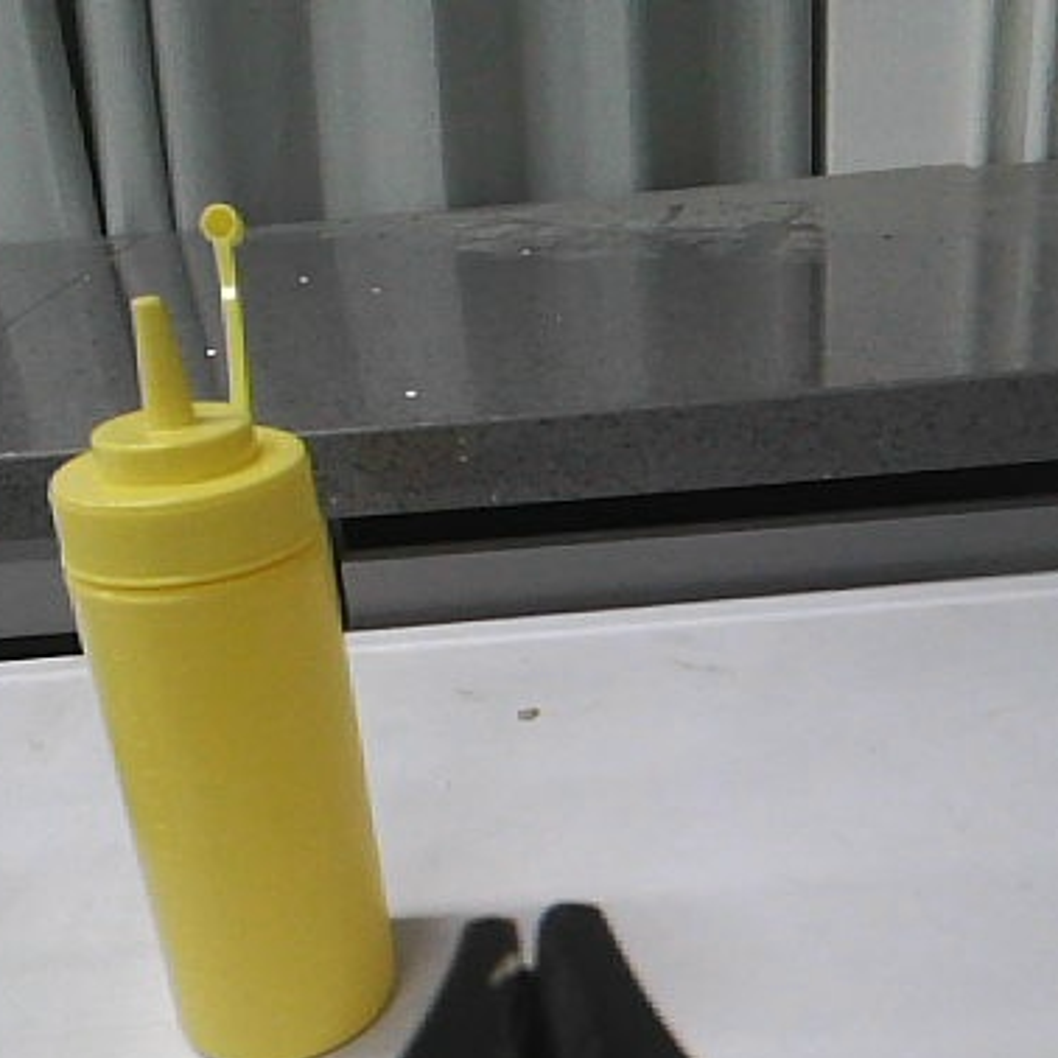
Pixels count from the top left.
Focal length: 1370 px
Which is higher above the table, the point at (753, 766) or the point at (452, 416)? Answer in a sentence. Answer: Of the point at (753, 766) and the point at (452, 416), the point at (452, 416) is higher.
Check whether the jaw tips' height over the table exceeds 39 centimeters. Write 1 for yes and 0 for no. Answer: 0.
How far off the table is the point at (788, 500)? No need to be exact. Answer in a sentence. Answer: Measured up from the table, the point at (788, 500) is at 4 centimeters.
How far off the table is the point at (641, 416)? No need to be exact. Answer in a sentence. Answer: Measured up from the table, the point at (641, 416) is at 9 centimeters.
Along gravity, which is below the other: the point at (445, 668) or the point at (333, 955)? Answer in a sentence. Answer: Of the point at (445, 668) and the point at (333, 955), the point at (445, 668) is lower.
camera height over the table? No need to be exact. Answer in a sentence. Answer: The camera is 26 centimeters above the table.
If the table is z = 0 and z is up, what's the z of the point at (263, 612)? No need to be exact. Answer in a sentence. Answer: The point at (263, 612) is 13 centimeters above the table.
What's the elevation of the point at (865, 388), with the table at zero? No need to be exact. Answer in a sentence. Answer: The point at (865, 388) is 9 centimeters above the table.
